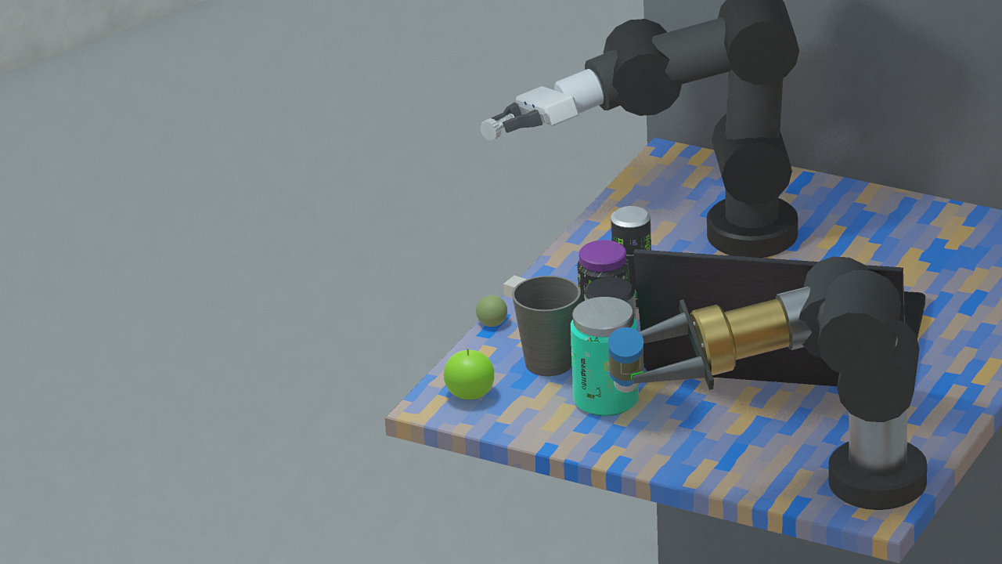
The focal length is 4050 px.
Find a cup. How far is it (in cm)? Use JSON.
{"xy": [546, 322], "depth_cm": 526.6}
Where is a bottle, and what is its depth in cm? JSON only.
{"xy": [625, 357], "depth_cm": 499.0}
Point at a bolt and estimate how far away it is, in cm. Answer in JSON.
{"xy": [493, 128], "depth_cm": 546.3}
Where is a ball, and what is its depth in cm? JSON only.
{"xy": [491, 310], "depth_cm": 540.7}
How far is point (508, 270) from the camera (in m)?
7.349
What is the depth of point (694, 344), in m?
5.044
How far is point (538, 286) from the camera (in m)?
5.333
